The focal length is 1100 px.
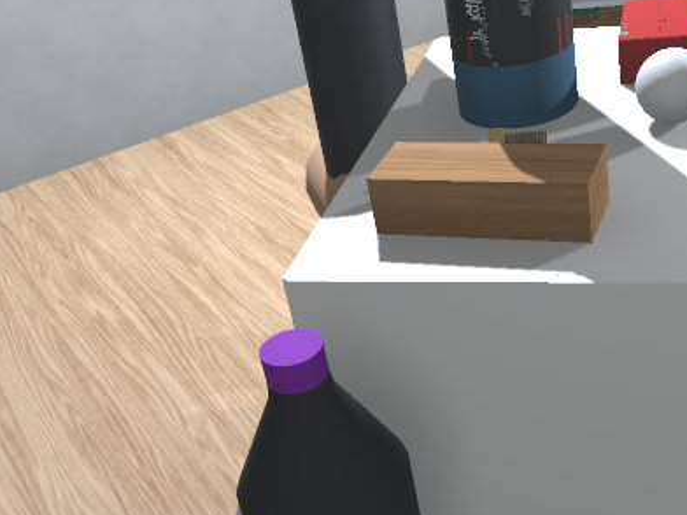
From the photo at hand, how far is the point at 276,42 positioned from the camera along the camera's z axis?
1671 mm

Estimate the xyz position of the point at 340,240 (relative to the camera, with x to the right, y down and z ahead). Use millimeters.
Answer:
(-1, -9, 583)

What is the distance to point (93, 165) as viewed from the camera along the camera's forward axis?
1585 mm

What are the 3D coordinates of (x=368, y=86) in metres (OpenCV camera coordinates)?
(0.021, -0.136, 0.882)

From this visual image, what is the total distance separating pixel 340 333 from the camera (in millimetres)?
562

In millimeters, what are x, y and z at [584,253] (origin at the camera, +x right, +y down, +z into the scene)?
(117, -2, 527)

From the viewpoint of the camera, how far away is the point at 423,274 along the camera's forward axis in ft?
1.764

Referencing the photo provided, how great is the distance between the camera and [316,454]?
1.658ft

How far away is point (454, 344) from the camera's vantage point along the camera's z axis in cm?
54.4

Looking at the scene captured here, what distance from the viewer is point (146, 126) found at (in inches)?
63.89

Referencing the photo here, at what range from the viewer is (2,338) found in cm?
119.9

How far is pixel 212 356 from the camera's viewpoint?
109.2cm
